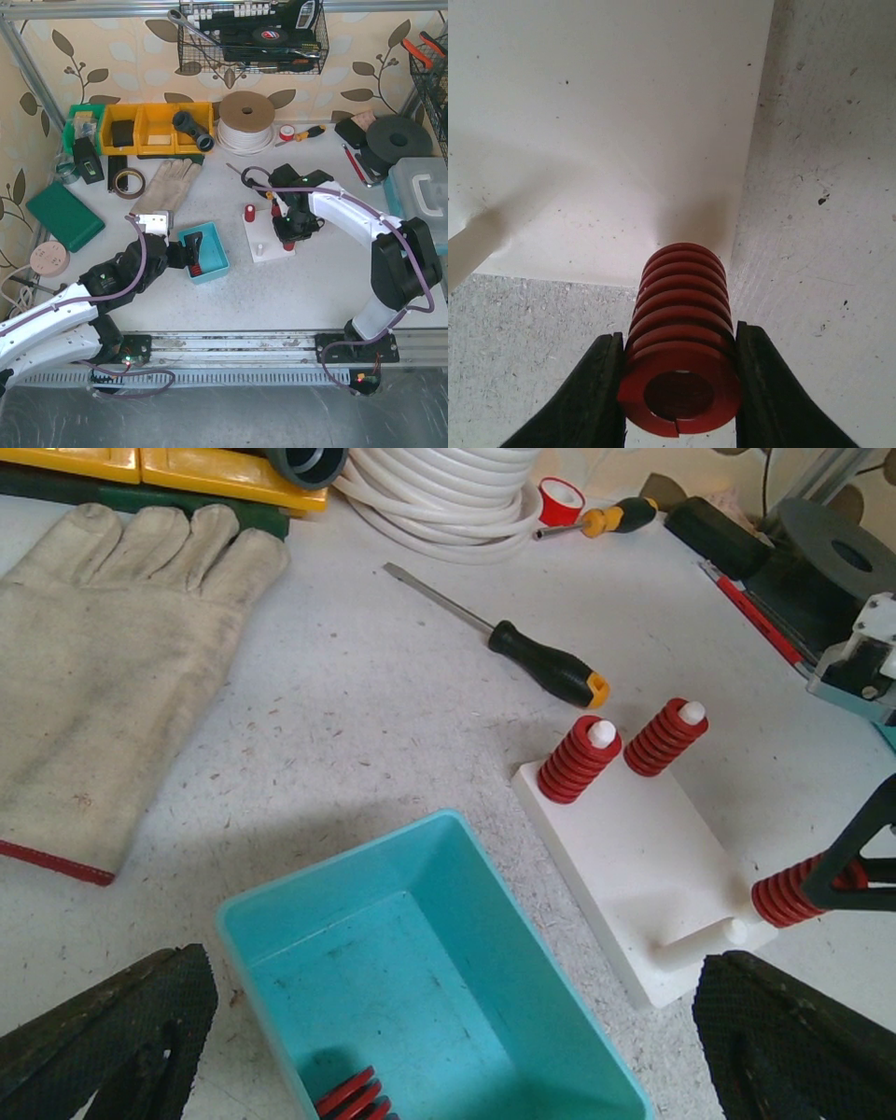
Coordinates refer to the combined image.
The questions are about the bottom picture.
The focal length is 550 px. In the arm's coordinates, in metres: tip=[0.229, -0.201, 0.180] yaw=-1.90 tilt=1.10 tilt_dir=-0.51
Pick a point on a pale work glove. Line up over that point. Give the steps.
Pale work glove: pixel (112, 658)
Where the gripper would land: (334, 1087)
Error right in the picture: about -0.142 m
Error up in the picture: about 0.192 m
Picture right, in the arm's axes = (cos(yaw), sin(yaw)) = (cos(-1.90), sin(-1.90)) = (-0.323, -0.946)
Picture up, in the arm's axes = (-sin(yaw), cos(yaw)) = (0.946, -0.323)
Move = error right * picture right + error up * picture up = -0.142 * (-0.323, -0.946) + 0.192 * (0.946, -0.323) = (0.227, 0.072) m
Target = tip + move = (0.229, -0.201) + (0.227, 0.072) = (0.456, -0.129) m
Distance to move = sqrt(0.227^2 + 0.072^2) = 0.238 m
Already lined up (within 0.02 m)? 0.238 >= 0.02, so no
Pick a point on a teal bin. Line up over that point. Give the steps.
Teal bin: pixel (336, 867)
Where the gripper would land: (334, 1087)
Error right in the picture: about -0.015 m
Error up in the picture: about 0.074 m
Picture right, in the arm's axes = (cos(yaw), sin(yaw)) = (cos(-1.90), sin(-1.90)) = (-0.323, -0.946)
Picture up, in the arm's axes = (-sin(yaw), cos(yaw)) = (0.946, -0.323)
Move = error right * picture right + error up * picture up = -0.015 * (-0.323, -0.946) + 0.074 * (0.946, -0.323) = (0.075, -0.010) m
Target = tip + move = (0.229, -0.201) + (0.075, -0.010) = (0.304, -0.211) m
Distance to move = sqrt(0.075^2 + (-0.010)^2) = 0.076 m
Already lined up (within 0.02 m)? 0.076 >= 0.02, so no
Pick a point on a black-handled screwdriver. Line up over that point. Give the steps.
Black-handled screwdriver: pixel (546, 665)
Where the gripper would land: (334, 1087)
Error right in the picture: about 0.117 m
Error up in the picture: about 0.280 m
Picture right, in the arm's axes = (cos(yaw), sin(yaw)) = (cos(-1.90), sin(-1.90)) = (-0.323, -0.946)
Picture up, in the arm's axes = (-sin(yaw), cos(yaw)) = (0.946, -0.323)
Move = error right * picture right + error up * picture up = 0.117 * (-0.323, -0.946) + 0.280 * (0.946, -0.323) = (0.227, -0.201) m
Target = tip + move = (0.229, -0.201) + (0.227, -0.201) = (0.456, -0.402) m
Distance to move = sqrt(0.227^2 + (-0.201)^2) = 0.303 m
Already lined up (within 0.02 m)? 0.303 >= 0.02, so no
